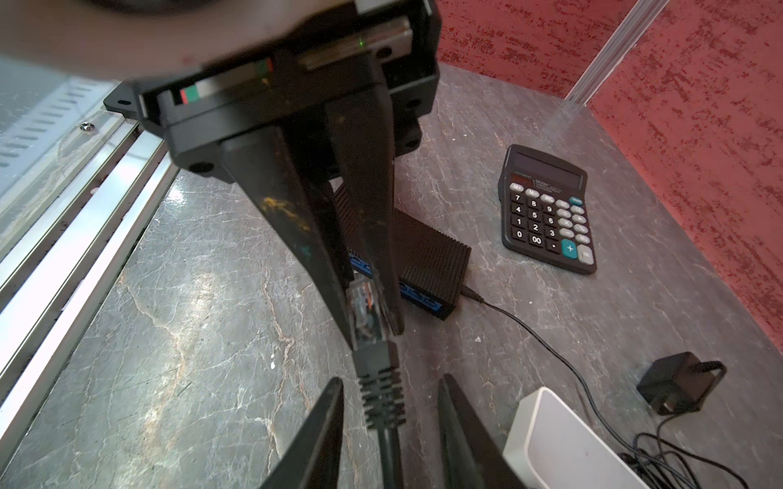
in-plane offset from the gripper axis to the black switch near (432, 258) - 44 mm to the right / 41 mm down
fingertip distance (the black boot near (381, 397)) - 15 mm
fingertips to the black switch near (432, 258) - 164 mm
